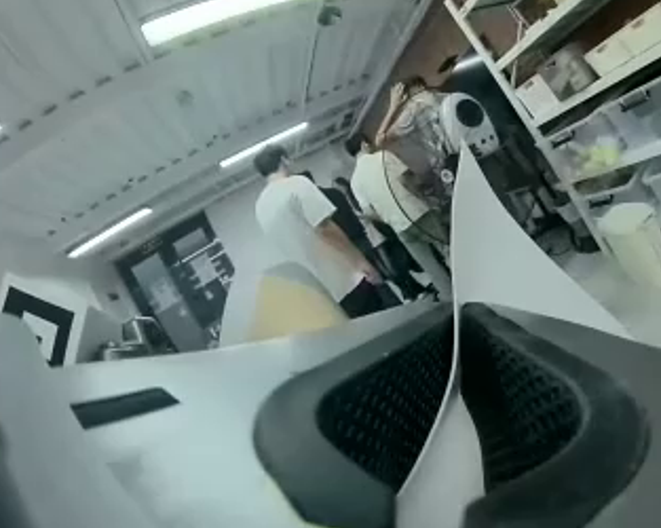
Query: Estimate depth: point <575, 148>.
(a) 3.06 m
(b) 6.66 m
(c) 1.41 m
(d) 14.48 m
Result: c
Query: Point <163, 134> closer than point <493, 22>?
(a) No
(b) Yes
Result: a
Query: Which has more distance from the camera: point <290, 64> or point <548, 125>?
(a) point <548, 125>
(b) point <290, 64>
Result: b
Query: Determine whether point <611, 271> or point <231, 144> is closer to the camera.
(a) point <231, 144>
(b) point <611, 271>
Result: b
